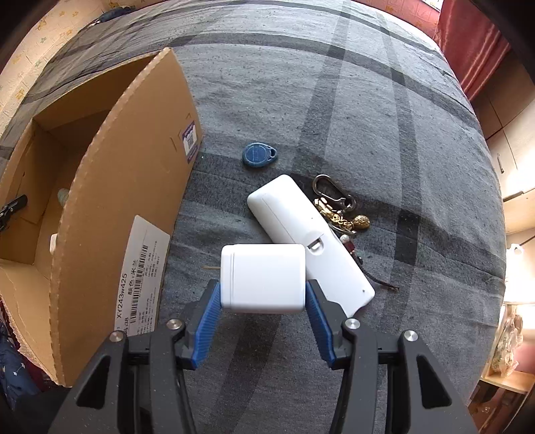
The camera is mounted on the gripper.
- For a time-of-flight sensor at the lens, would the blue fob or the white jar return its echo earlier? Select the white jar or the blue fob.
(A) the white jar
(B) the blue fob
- A
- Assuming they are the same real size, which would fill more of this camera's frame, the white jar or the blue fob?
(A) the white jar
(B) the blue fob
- A
